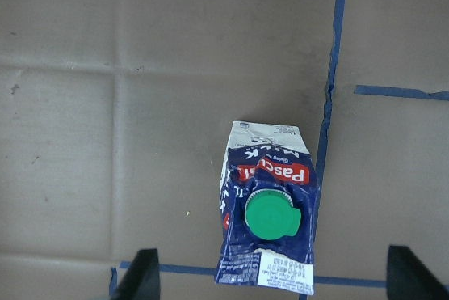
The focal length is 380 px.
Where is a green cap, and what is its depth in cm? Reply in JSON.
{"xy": [272, 217], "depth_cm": 24.2}
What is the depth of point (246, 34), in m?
0.405
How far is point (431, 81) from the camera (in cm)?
41.3
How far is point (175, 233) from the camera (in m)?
0.452
